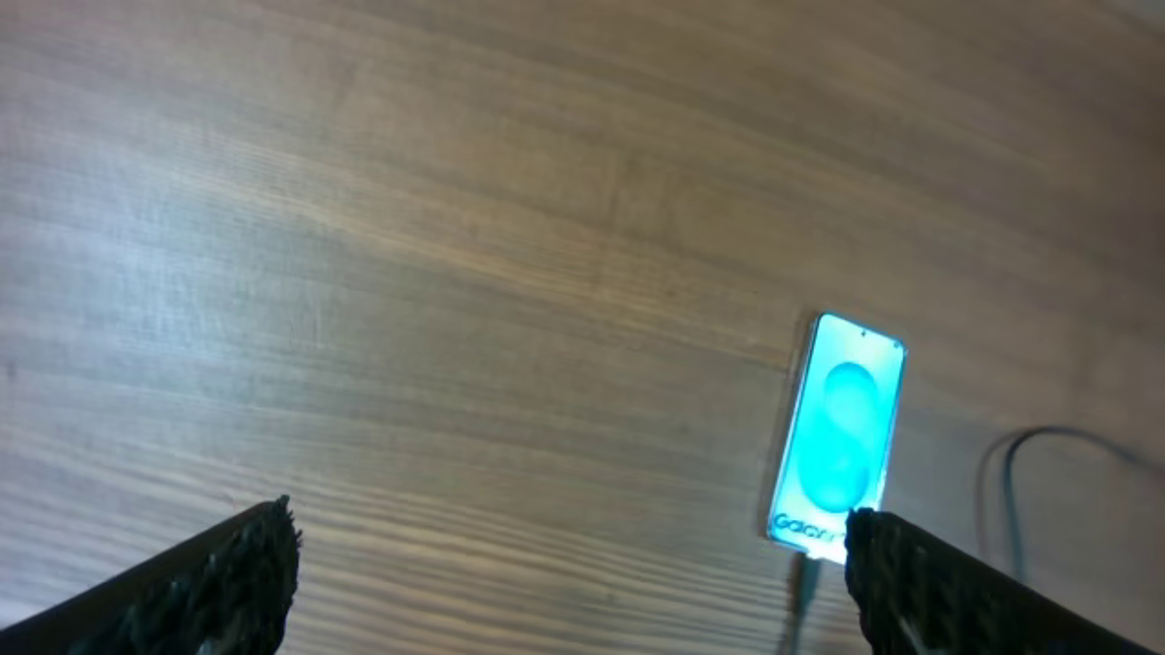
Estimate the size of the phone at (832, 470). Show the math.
Real size ≈ 14.8 cm
Edges: (814, 557), (863, 326)
Size in the image = √((863 − 814)² + (557 − 326)²) = 236 px
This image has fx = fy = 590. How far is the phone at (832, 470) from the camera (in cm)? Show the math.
Distance from the camera = focal length × real size / size in the image = 590 × 14.8 / 236 = 37.0 cm
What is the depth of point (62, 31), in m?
0.295
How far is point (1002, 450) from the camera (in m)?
0.406
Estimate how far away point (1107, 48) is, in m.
0.498
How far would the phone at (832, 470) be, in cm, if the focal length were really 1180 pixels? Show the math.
Distance from the camera = focal length × real size / size in the image = 1180 × 14.8 / 236 = 74.0 cm
